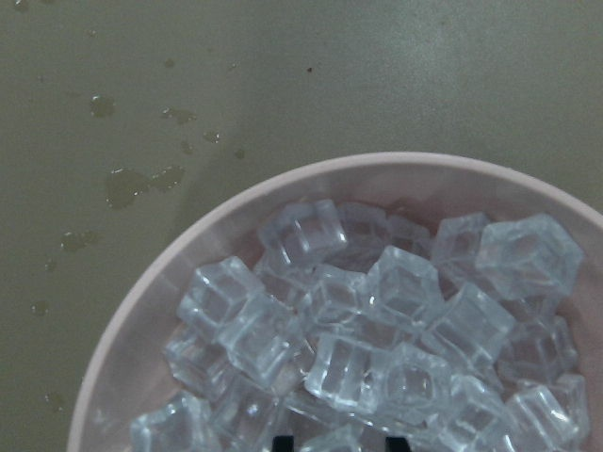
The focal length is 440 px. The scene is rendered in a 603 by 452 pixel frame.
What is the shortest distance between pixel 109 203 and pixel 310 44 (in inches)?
5.36

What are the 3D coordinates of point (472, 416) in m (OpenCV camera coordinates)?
(0.064, 0.073, 0.165)

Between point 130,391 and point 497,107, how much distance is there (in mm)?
215

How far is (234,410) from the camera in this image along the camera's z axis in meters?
0.164

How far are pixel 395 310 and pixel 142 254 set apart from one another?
0.137m

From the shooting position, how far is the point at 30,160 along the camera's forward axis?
23.4 cm

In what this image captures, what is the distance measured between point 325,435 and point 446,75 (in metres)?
0.183

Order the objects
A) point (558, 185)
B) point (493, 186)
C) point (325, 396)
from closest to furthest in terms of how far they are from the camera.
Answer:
point (493, 186)
point (325, 396)
point (558, 185)

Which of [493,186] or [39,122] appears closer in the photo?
[493,186]

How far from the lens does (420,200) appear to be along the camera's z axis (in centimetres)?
15.8

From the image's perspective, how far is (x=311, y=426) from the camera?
0.532 feet

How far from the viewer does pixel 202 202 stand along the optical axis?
0.756ft

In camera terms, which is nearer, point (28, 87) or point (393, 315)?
point (393, 315)

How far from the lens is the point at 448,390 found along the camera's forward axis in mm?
165

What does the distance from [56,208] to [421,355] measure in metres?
0.198

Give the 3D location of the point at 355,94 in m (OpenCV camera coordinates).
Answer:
(0.028, -0.069, 0.230)

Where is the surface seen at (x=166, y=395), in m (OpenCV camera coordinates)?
(-0.052, 0.066, 0.167)

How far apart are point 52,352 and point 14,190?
0.292ft

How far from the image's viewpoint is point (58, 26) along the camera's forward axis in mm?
236

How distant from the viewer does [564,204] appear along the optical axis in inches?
5.09

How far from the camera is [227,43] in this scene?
23.3cm

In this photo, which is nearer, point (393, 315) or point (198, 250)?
point (198, 250)

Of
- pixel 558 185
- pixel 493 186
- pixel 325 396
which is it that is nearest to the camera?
pixel 493 186
